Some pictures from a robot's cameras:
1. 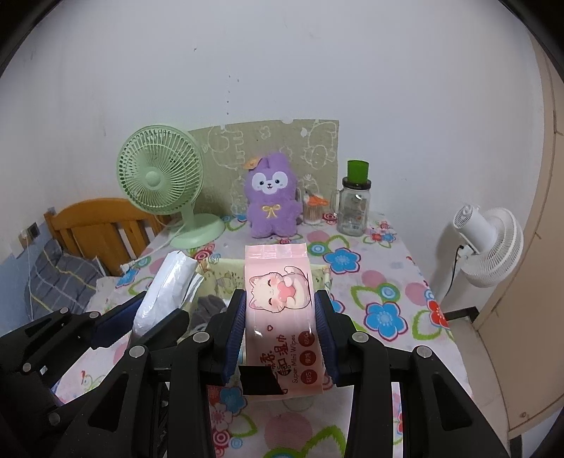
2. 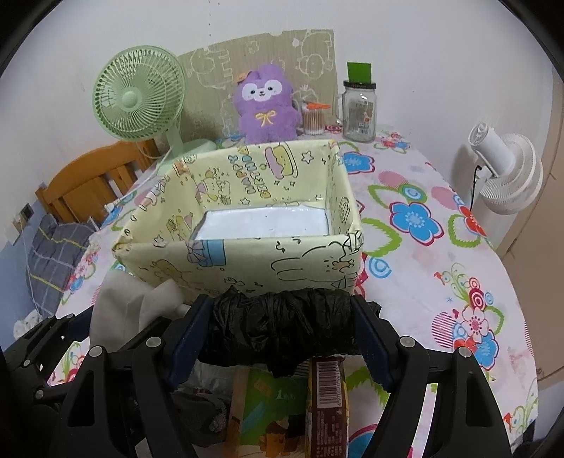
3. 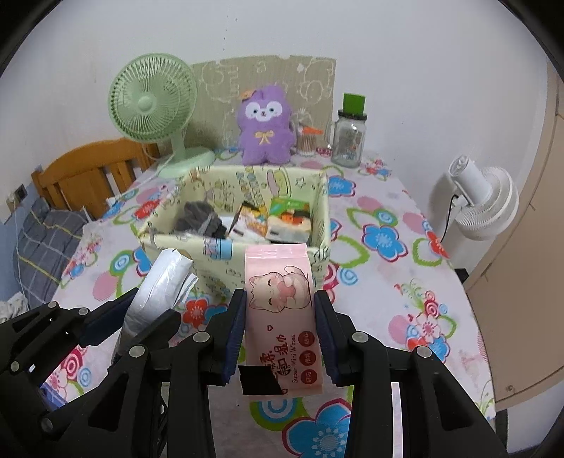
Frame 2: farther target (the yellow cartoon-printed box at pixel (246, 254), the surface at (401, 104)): The surface at (401, 104)
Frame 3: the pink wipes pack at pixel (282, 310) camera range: 5 in
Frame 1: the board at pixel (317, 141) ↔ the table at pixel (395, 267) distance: 15 in
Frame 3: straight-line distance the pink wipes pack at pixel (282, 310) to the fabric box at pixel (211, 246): 4 in
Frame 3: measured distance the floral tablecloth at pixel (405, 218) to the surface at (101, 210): 44 in
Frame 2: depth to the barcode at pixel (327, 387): 4 in
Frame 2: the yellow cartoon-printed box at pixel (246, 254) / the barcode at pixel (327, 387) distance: 4 in
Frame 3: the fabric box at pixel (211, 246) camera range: 7 in
